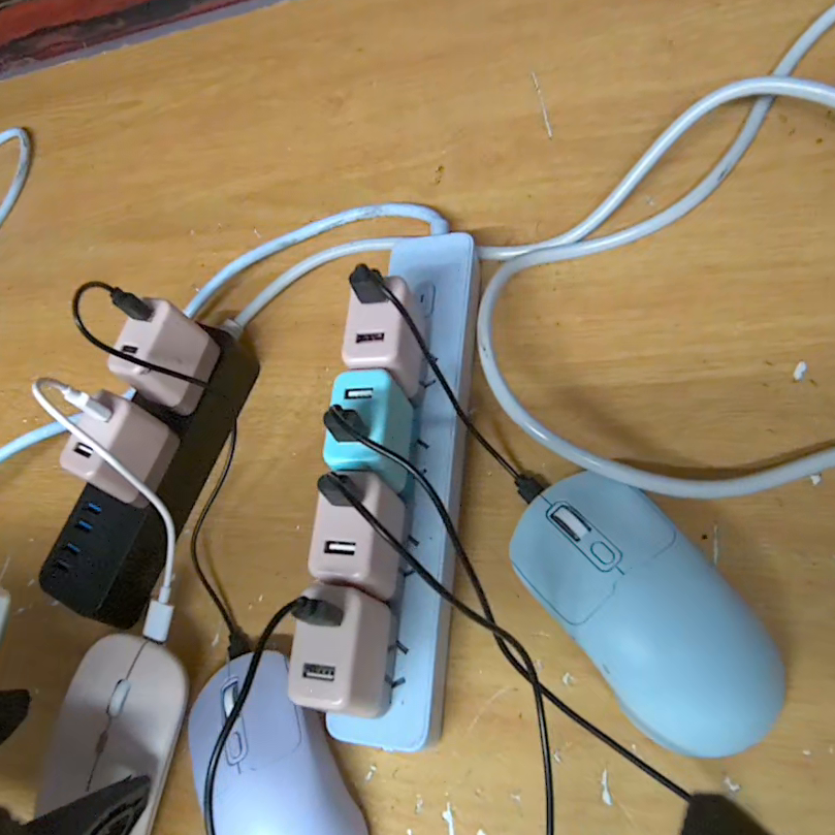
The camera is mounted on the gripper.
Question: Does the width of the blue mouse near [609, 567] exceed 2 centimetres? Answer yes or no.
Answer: Yes.

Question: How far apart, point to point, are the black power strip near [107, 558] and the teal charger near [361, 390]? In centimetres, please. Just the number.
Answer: 16.1

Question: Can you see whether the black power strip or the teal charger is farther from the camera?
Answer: black power strip

